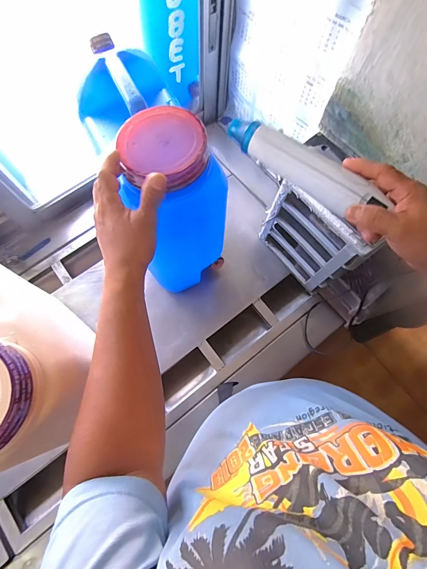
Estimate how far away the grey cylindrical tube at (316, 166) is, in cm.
35.5
